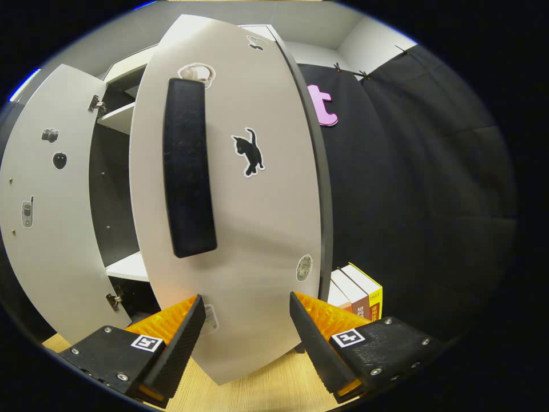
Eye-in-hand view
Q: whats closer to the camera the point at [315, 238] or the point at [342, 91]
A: In the comparison between the point at [315, 238] and the point at [342, 91], the closer to the camera is the point at [315, 238].
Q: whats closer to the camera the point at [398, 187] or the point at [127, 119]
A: In the comparison between the point at [398, 187] and the point at [127, 119], the closer to the camera is the point at [127, 119].
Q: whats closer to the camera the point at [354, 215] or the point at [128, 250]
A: In the comparison between the point at [354, 215] and the point at [128, 250], the closer to the camera is the point at [128, 250].
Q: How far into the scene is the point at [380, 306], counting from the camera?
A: The point at [380, 306] has a depth from the camera of 32.0 centimeters.
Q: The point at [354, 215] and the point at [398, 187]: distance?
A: The estimated distance from the point at [398, 187] to the point at [354, 215] is 33.4 centimeters.
